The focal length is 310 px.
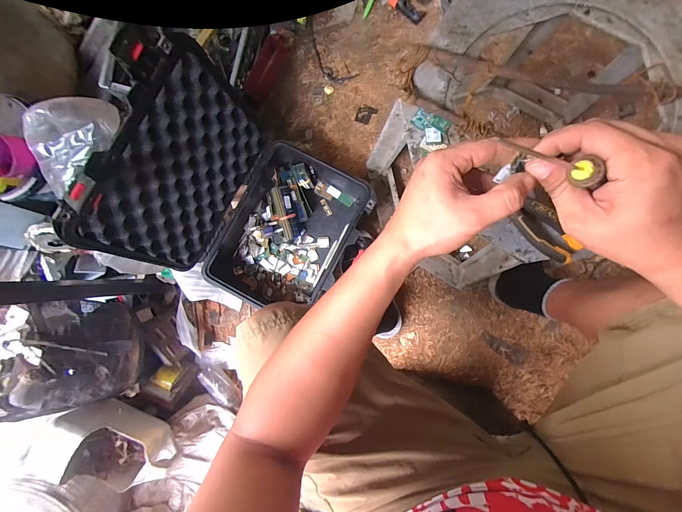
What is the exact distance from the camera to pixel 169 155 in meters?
0.544

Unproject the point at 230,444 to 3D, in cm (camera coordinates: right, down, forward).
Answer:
(-8.9, 15.2, 25.0)

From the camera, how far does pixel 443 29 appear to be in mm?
442

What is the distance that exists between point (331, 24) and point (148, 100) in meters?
0.601

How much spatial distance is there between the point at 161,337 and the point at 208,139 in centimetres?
49.5

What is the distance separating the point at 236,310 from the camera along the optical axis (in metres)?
0.834

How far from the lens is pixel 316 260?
791 mm

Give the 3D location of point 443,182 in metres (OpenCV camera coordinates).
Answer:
(0.079, -0.057, 0.239)

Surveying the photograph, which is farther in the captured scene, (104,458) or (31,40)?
(31,40)

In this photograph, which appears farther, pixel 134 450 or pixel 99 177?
pixel 134 450

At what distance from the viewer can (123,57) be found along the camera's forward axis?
0.416 meters

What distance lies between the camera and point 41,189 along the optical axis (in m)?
0.700

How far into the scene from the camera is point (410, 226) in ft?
0.814

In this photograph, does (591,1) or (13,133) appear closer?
(591,1)

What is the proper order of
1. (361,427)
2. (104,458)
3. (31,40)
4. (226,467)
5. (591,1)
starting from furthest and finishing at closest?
(31,40) > (104,458) > (591,1) > (361,427) > (226,467)

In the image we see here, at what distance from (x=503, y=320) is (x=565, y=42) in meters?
0.704

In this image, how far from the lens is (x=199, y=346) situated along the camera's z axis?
31.27 inches

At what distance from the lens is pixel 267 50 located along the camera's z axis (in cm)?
84.3

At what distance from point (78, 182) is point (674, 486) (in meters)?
0.749

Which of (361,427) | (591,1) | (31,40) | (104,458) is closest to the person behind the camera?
(361,427)

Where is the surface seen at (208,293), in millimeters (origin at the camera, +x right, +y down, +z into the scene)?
(-325, 92, 756)

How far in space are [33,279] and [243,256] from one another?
0.530 metres

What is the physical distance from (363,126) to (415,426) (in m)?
0.710
